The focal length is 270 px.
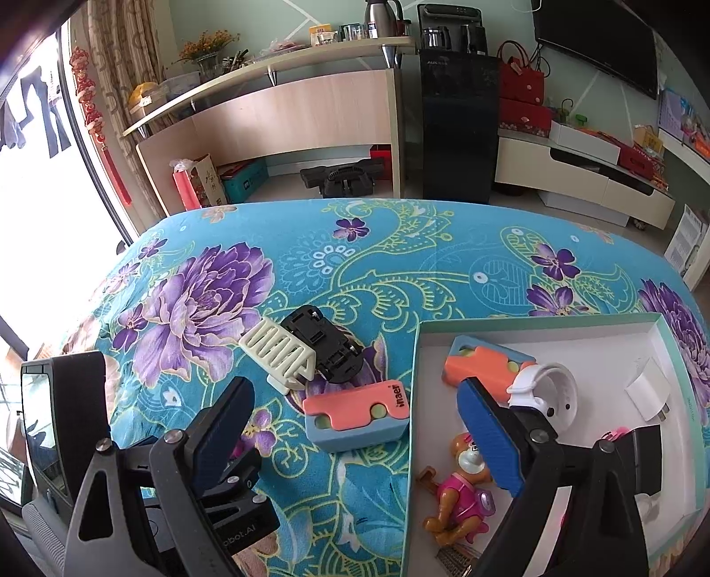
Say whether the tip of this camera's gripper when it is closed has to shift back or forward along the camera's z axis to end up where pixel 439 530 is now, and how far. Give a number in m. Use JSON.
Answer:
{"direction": "back", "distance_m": 0.026}

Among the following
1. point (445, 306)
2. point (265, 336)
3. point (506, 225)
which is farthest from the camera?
point (506, 225)

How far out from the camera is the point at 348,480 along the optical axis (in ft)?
0.49

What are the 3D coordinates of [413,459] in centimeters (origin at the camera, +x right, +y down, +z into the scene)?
(3.6, 9.2, 14.0)

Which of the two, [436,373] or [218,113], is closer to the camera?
[436,373]

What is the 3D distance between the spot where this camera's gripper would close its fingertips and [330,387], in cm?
7.9

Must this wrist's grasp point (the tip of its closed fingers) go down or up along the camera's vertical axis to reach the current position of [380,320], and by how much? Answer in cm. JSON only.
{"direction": "up", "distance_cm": 2.4}

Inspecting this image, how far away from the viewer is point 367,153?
1.36 metres

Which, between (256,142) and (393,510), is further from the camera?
(256,142)

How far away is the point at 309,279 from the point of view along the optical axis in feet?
0.90

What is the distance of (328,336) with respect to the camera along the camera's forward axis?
8.11 inches

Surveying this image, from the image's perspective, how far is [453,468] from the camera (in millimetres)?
144

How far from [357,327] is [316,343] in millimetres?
45

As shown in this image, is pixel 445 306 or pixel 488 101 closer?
pixel 445 306

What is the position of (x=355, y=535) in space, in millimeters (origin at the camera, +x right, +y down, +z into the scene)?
(1, 142, 124)

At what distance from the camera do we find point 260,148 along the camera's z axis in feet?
4.23

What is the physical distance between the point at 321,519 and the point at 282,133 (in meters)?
1.55

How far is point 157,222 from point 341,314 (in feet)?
5.18

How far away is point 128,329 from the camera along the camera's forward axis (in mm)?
258

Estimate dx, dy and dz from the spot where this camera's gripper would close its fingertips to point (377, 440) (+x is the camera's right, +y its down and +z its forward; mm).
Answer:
(14, 51, 30)

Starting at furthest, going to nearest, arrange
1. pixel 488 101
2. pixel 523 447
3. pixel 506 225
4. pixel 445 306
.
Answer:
pixel 488 101, pixel 506 225, pixel 445 306, pixel 523 447

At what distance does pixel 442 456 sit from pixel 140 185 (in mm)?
1675

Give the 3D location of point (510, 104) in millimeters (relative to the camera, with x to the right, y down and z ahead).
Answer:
(737, -943, 851)

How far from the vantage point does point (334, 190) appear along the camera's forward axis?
117.1 cm

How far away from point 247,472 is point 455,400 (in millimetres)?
149

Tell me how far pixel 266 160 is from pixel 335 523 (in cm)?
184.7

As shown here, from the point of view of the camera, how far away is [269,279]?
0.28m
